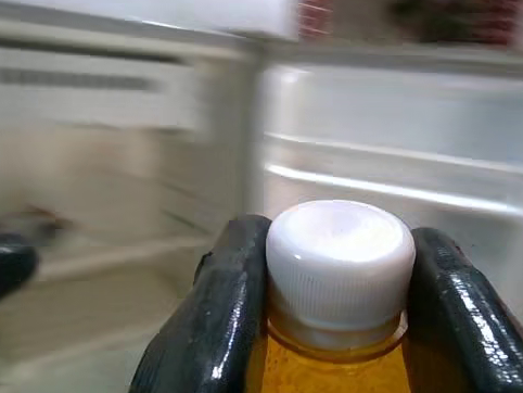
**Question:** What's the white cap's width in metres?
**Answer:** 0.026 meters

